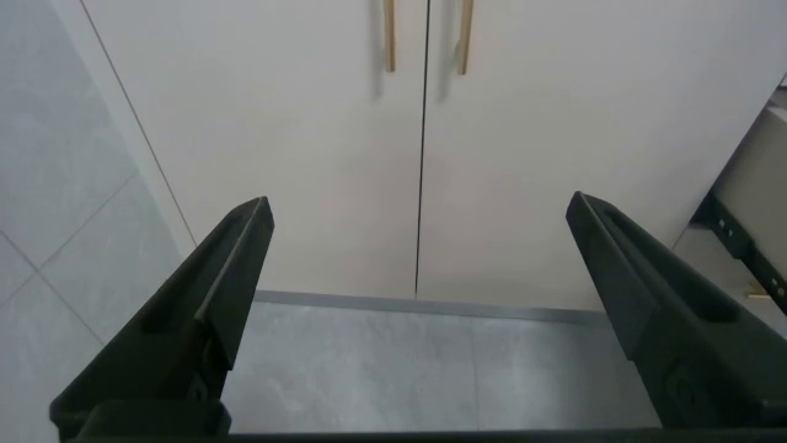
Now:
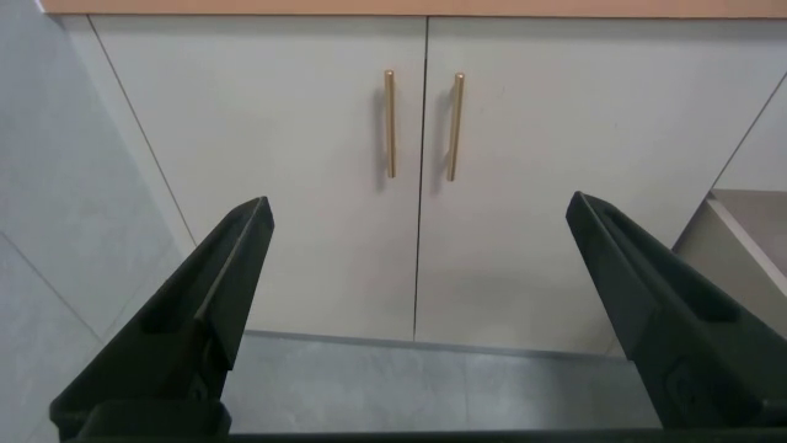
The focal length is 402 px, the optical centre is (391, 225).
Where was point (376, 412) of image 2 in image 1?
[373, 381]
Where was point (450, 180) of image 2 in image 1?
[461, 75]
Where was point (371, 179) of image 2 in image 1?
[366, 79]
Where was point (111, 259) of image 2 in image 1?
[55, 178]
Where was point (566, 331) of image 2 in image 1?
[588, 285]
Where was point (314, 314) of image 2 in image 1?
[302, 267]
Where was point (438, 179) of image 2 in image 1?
[446, 80]
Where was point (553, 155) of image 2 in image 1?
[586, 40]
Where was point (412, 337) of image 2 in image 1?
[414, 296]
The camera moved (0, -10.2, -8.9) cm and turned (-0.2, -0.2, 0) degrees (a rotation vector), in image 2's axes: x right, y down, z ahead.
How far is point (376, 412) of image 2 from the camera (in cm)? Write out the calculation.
Same point in image 1: (373, 381)
Lens distortion: small
With the camera's turn undone = (373, 381) rotated by (0.2, 0.2, 0) degrees = (374, 379)
Disparity in y = 379 - 412 = -33 px
Pixels from centre = 379 - 225 = 154 px
Depth = (focal length * move down - pixels from centre * move ahead) / disparity = (402 * (-10.2) - 154 * (-8.9)) / (-33) = (-4100.4 - (-1370.6)) / (-33) = -2729.8 / (-33) = 82.7 cm
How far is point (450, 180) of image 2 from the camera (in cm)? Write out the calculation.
Same point in image 1: (461, 75)
Lens distortion: small
With the camera's turn undone = (461, 75) rotated by (0.2, 0.2, 0) degrees = (463, 73)
Disparity in y = 73 - 180 = -107 px
Pixels from centre = 73 - 225 = -152 px
Depth = (focal length * move down - pixels from centre * move ahead) / disparity = (402 * (-10.2) - (-152) * (-8.9)) / (-107) = (-4100.4 - 1352.8) / (-107) = -5453.2 / (-107) = 51.0 cm
